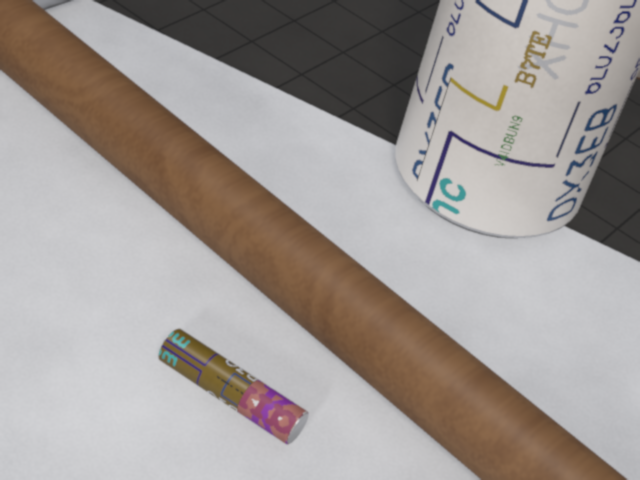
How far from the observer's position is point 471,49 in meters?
0.414

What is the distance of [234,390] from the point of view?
37.0 cm

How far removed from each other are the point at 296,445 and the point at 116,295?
2.80 inches

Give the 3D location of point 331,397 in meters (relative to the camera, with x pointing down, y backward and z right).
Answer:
(0.044, -0.387, 0.003)

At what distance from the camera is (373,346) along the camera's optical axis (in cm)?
37.7

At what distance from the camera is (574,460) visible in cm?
35.3

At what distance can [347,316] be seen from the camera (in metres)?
0.382

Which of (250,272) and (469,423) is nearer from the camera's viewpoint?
(469,423)

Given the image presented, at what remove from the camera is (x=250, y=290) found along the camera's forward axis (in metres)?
0.412

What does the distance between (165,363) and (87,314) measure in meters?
0.029

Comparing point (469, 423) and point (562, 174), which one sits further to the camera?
point (562, 174)

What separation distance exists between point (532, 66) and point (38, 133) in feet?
0.523

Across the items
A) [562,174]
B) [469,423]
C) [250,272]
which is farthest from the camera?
[562,174]

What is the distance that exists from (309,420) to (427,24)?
0.221m

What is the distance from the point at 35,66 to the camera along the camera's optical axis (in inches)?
17.32

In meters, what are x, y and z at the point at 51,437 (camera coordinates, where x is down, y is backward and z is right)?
(0.051, -0.357, -0.069)

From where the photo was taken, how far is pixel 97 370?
37.7 centimetres

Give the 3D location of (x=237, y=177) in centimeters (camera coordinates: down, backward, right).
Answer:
(-1.9, -41.0, -2.4)

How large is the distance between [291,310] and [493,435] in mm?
71

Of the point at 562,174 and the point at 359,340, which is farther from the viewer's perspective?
the point at 562,174

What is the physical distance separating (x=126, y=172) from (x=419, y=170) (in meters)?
0.095

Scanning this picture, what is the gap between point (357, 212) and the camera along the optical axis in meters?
0.449

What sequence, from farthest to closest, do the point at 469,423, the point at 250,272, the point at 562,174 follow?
1. the point at 562,174
2. the point at 250,272
3. the point at 469,423
